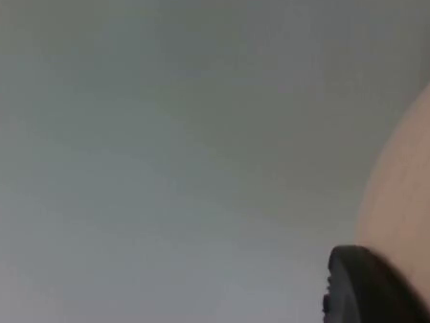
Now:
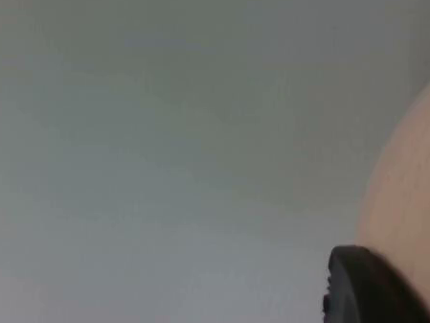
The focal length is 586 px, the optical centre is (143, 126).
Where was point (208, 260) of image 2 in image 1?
[223, 263]
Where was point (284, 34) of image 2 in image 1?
[297, 38]
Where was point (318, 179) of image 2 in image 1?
[333, 182]
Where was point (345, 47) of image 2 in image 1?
[358, 49]
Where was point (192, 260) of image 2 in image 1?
[207, 263]
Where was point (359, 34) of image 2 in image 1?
[373, 37]
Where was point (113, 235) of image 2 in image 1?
[128, 239]
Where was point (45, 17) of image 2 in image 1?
[59, 24]
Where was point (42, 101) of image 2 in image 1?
[56, 106]
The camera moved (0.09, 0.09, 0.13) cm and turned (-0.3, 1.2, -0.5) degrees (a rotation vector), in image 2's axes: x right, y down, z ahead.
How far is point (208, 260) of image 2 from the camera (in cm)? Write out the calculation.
Same point in image 1: (223, 263)
Lens distortion: small
With the camera's turn undone = (223, 263) rotated by (0.3, -1.2, 0.5) degrees = (209, 260)
Disparity in x = 209 - 208 = 1 px, too small to triangulate
Depth ~ 27.6 cm
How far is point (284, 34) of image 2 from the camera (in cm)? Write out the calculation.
Same point in image 1: (297, 38)
Lens distortion: small
With the camera's turn undone = (297, 38) rotated by (0.3, -1.2, 0.5) degrees = (285, 37)
Disparity in y = 37 - 34 = 3 px, too small to triangulate
Depth ~ 27.0 cm
